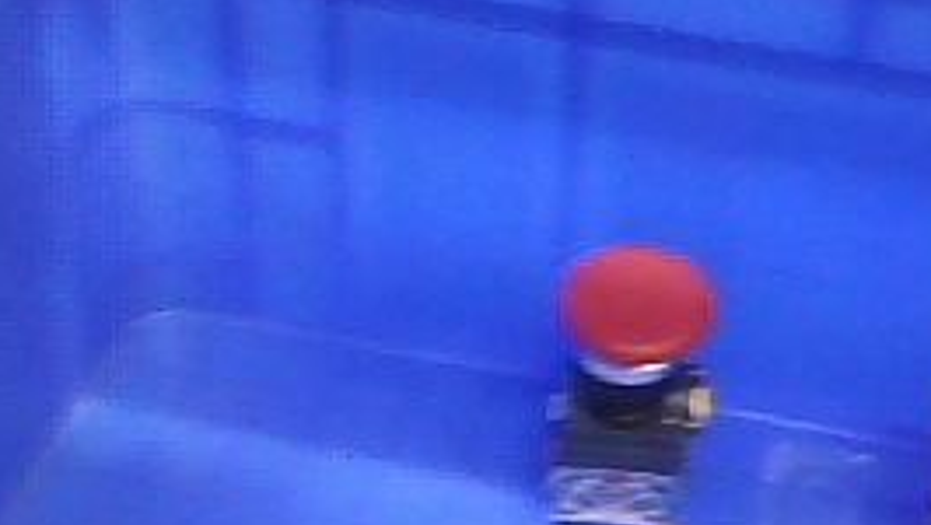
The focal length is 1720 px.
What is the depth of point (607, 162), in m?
0.454
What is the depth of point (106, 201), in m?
0.482
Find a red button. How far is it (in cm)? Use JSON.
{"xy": [638, 302], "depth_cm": 42.8}
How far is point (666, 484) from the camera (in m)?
0.458
